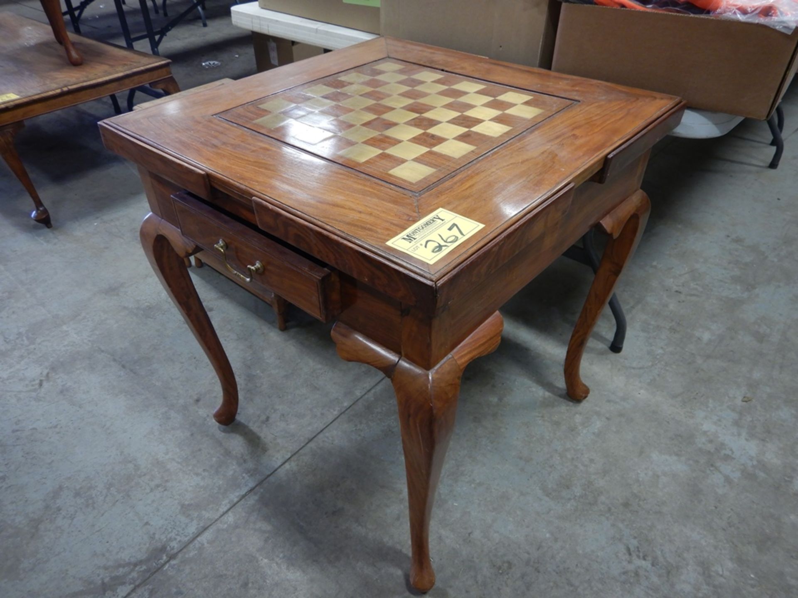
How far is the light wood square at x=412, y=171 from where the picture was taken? 106.9 cm from the camera.
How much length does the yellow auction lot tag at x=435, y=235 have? I'd say 12.8 cm.
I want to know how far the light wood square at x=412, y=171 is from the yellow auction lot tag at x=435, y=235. Around 18.0 cm.
